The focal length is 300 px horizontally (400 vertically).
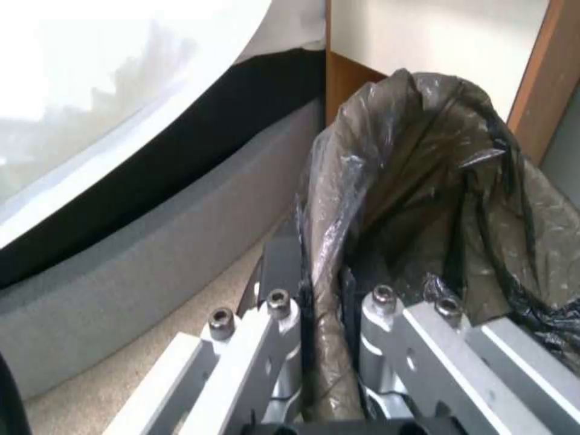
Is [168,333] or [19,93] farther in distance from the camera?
[168,333]

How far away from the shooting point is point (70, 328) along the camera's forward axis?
22.67 inches

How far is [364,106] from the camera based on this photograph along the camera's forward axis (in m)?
0.15

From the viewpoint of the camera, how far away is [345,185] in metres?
0.13

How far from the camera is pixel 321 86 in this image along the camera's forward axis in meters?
0.77

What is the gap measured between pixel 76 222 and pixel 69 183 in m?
0.09

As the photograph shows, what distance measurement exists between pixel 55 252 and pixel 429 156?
0.60 metres

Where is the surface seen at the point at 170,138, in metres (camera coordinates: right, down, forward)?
(-0.221, -0.112, 0.544)

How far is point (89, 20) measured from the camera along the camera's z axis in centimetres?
35.8

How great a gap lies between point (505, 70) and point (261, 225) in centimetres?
56.5

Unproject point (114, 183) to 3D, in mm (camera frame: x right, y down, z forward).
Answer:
(-305, -46, 511)

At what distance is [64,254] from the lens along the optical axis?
524 mm

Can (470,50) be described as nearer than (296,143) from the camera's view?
Yes

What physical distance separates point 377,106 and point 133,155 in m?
0.48

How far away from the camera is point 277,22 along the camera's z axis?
1.942ft

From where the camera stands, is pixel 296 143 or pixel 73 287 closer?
pixel 73 287

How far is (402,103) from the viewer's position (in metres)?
0.15
